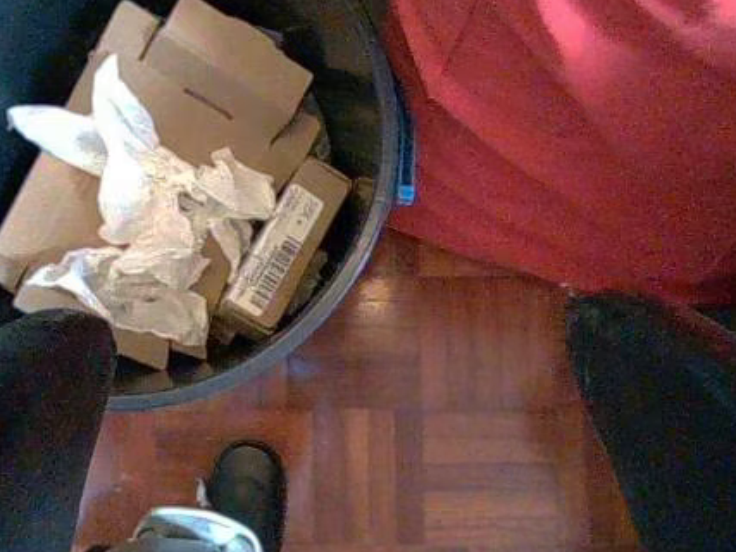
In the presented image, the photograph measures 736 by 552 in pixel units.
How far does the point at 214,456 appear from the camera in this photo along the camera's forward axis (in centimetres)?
63.3

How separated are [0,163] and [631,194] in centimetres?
41.4

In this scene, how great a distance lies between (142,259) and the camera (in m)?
0.489

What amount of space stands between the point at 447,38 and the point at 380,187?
0.293 feet

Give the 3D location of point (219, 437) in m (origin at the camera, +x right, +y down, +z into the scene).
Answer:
(-0.138, 0.149, 0.635)

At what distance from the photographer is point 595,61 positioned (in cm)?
27.9

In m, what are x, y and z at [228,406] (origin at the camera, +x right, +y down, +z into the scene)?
(-0.130, 0.121, 0.638)

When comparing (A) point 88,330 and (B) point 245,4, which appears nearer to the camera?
(A) point 88,330

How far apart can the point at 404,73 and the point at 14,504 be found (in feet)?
1.207

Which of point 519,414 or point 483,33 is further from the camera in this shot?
point 519,414

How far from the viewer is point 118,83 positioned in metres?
0.478

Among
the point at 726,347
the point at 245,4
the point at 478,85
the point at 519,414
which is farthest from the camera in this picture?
the point at 519,414

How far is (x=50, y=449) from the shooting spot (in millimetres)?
78

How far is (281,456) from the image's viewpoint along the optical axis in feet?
2.081

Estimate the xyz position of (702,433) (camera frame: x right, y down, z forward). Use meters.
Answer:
(0.035, 0.017, 0.074)

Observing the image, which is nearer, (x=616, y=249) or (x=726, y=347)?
(x=726, y=347)

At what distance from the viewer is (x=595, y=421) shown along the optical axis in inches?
3.91

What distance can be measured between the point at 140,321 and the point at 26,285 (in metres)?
0.076

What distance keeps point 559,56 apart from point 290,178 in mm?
260

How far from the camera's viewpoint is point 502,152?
0.385 meters

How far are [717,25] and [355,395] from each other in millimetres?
464

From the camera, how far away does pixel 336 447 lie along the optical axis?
0.636 metres

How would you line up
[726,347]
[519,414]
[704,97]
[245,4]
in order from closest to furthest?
[726,347] → [704,97] → [245,4] → [519,414]
